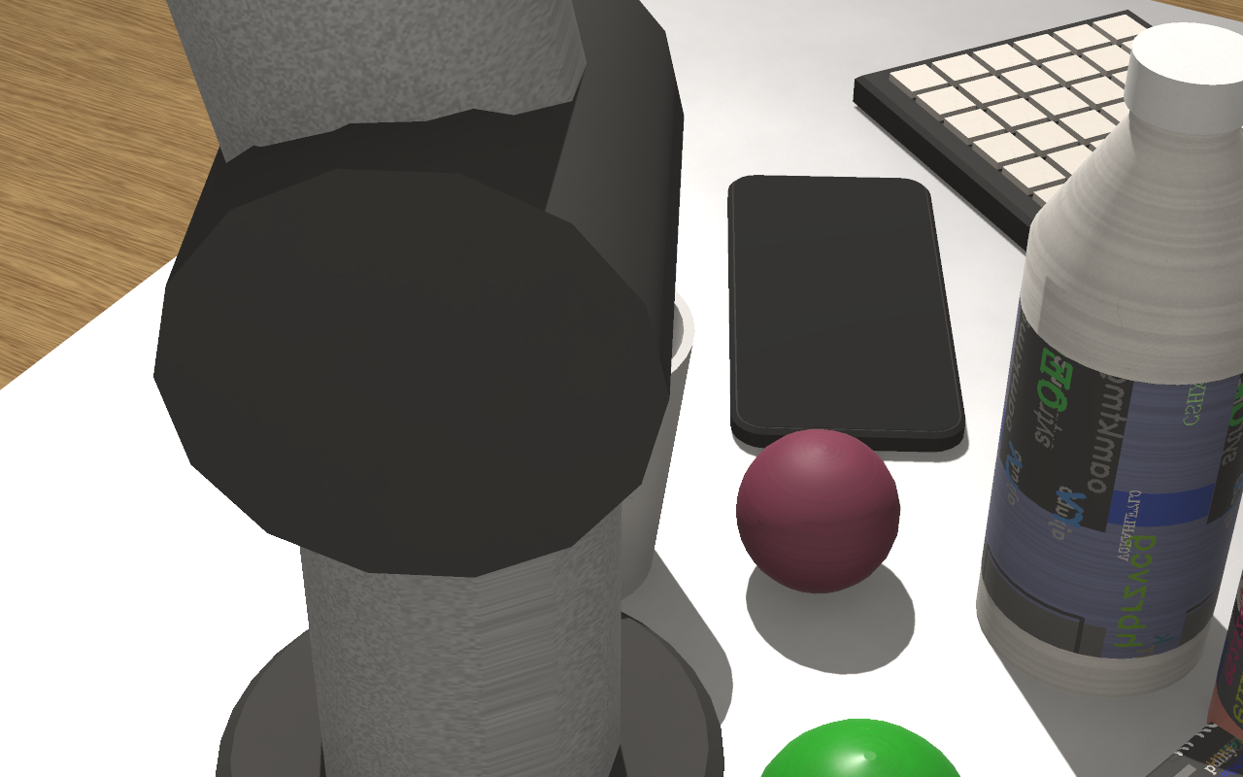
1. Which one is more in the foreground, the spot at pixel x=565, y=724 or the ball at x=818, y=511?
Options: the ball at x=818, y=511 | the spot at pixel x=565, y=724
the spot at pixel x=565, y=724
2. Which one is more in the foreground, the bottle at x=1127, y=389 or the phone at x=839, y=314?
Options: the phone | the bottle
the bottle
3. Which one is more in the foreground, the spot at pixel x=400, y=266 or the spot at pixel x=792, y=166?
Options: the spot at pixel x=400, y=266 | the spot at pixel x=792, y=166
the spot at pixel x=400, y=266
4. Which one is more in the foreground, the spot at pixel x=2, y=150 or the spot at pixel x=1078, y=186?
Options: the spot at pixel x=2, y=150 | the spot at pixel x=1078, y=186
the spot at pixel x=1078, y=186
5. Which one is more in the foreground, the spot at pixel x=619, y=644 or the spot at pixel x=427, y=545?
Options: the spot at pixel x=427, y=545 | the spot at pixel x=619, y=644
the spot at pixel x=427, y=545
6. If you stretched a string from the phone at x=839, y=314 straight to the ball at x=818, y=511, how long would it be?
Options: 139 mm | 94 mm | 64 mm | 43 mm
139 mm
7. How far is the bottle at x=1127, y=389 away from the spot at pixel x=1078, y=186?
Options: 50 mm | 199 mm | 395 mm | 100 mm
50 mm
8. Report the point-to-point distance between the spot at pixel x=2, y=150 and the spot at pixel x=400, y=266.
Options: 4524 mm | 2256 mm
2256 mm
